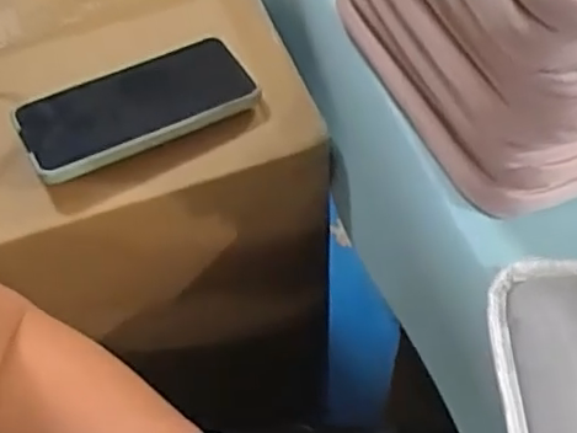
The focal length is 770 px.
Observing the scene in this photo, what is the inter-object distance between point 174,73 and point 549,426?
0.34m

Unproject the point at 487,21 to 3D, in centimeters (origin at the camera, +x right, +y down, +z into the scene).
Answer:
(8.3, -8.2, 32.7)

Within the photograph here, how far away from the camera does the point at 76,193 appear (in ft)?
1.60

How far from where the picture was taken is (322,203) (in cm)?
58.3

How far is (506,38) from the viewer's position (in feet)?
1.05

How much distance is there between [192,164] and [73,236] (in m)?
0.09

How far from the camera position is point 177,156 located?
512mm

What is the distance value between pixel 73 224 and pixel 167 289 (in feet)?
0.37

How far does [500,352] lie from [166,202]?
23.9 centimetres

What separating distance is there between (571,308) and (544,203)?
6.9 centimetres

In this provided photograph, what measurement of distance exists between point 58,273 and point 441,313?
9.97 inches

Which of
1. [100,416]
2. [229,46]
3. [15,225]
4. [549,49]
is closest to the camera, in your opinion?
[549,49]

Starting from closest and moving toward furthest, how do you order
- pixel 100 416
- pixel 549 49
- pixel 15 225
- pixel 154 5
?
pixel 549 49 < pixel 100 416 < pixel 15 225 < pixel 154 5

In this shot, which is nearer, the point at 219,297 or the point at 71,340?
the point at 71,340

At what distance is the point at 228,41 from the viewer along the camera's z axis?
1.831ft

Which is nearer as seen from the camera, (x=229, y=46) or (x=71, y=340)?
(x=71, y=340)

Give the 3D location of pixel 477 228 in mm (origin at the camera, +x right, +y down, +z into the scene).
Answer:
(107, 7, 439)

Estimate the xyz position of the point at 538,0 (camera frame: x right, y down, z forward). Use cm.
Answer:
(9.5, -8.2, 29.9)

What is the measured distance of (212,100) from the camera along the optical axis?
20.34 inches

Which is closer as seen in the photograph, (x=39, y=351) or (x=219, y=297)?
(x=39, y=351)

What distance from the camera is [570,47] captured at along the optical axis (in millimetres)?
311

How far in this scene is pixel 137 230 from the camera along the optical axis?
20.21 inches

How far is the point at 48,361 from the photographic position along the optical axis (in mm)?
373
